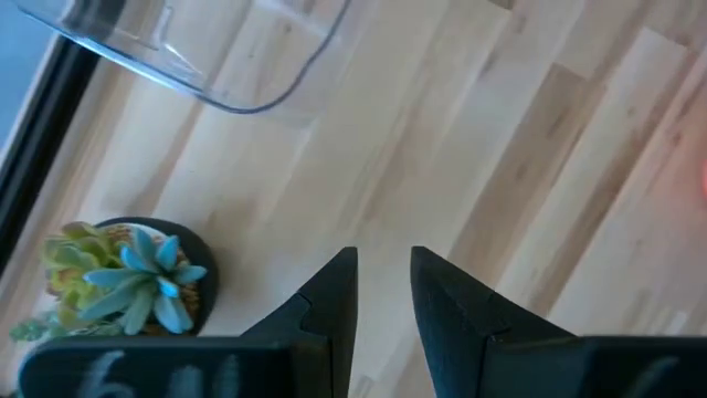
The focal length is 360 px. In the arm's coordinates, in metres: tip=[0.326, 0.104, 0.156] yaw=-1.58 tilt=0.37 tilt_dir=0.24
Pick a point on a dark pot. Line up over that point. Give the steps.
Dark pot: at (197, 252)
Where the gripper would land: (391, 229)
Gap right in the picture ≈ -0.137 m
Gap up in the picture ≈ -0.015 m
Picture right, in the arm's axes = (cos(yaw), sin(yaw)) = (cos(-1.58), sin(-1.58)) = (-0.009, -1.000)
Picture up, in the arm's axes = (-sin(yaw), cos(yaw)) = (1.000, -0.009)
Move = gap right × picture right + gap up × picture up = -0.137 × (-0.009, -1.000) + (-0.015) × (1.000, -0.009) = (-0.014, 0.137) m
New position = tip + move = (0.326, 0.104) + (-0.014, 0.137) = (0.312, 0.241) m
Distance to move = √((-0.014)² + 0.137²) = 0.138 m
Lined up before moving (within 0.02 m)? 0.138 ≥ 0.02, so no
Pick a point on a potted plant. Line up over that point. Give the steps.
Potted plant: at (130, 265)
Where the gripper would land: (391, 229)
Gap right in the picture ≈ -0.139 m
Gap up in the picture ≈ -0.014 m
Picture right, in the arm's axes = (cos(yaw), sin(yaw)) = (cos(-1.58), sin(-1.58)) = (-0.009, -1.000)
Picture up, in the arm's axes = (-sin(yaw), cos(yaw)) = (1.000, -0.009)
Move = gap right × picture right + gap up × picture up = -0.139 × (-0.009, -1.000) + (-0.014) × (1.000, -0.009) = (-0.013, 0.139) m
New position = tip + move = (0.326, 0.104) + (-0.013, 0.139) = (0.313, 0.243) m
Distance to move = √((-0.013)² + 0.139²) = 0.140 m
Lined up before moving (within 0.02 m)? 0.140 ≥ 0.02, so no
